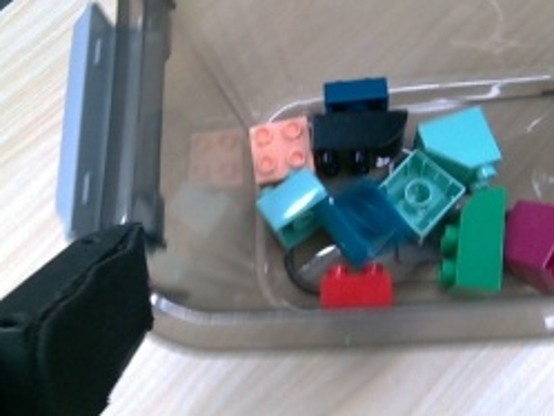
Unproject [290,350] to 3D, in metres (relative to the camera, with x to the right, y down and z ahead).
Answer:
(0.004, 0.036, 0.122)

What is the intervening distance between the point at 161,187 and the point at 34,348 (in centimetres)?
10.2

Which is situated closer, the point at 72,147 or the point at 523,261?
the point at 72,147

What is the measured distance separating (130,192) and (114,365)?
73mm

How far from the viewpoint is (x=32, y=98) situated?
32.8 cm

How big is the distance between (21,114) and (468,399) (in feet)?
1.04

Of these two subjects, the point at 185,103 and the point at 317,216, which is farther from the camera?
the point at 317,216

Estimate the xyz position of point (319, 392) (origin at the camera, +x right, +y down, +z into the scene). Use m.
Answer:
(0.021, 0.092, 0.236)

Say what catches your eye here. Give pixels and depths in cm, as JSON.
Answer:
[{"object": "green brick", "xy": [472, 243], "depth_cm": 21.1}, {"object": "magenta brick", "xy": [539, 243], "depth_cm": 20.8}, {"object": "bin", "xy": [339, 32], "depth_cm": 29.9}, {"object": "red brick", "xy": [357, 285], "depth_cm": 21.4}]

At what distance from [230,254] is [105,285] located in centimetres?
14.2

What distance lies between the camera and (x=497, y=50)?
27.5 cm

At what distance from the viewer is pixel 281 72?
0.29 meters

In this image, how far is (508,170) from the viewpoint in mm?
251

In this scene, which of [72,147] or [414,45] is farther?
[414,45]

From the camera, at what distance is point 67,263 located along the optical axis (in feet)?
0.26

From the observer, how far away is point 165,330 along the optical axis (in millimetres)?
129

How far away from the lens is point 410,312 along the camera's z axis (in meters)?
0.12

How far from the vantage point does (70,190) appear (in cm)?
16.0
